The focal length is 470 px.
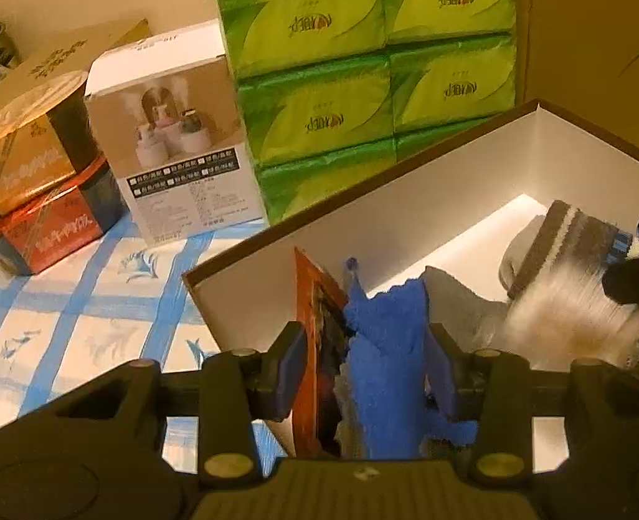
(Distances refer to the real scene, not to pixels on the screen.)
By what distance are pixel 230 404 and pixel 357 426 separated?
0.18 metres

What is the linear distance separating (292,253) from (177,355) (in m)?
0.15

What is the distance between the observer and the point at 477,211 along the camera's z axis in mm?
413

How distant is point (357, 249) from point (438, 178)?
86mm

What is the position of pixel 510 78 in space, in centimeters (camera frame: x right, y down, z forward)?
(18.1, -17.2, 39.4)

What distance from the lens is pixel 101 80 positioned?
35.8cm

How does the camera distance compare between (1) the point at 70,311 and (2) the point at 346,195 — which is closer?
(2) the point at 346,195

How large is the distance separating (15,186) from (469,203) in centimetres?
45.0

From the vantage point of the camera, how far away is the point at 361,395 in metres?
0.26

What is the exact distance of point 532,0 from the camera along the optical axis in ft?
1.07

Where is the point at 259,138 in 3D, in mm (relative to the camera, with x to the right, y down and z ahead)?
(-52, -101, 380)

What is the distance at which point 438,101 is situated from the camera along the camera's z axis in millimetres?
395

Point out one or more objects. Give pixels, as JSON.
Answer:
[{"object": "orange packet", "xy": [319, 355]}]

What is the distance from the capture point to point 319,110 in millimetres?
378

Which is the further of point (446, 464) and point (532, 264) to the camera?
point (532, 264)

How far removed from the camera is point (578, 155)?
36.3 centimetres

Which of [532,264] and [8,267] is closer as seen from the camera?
[532,264]

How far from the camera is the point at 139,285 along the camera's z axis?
0.43 m
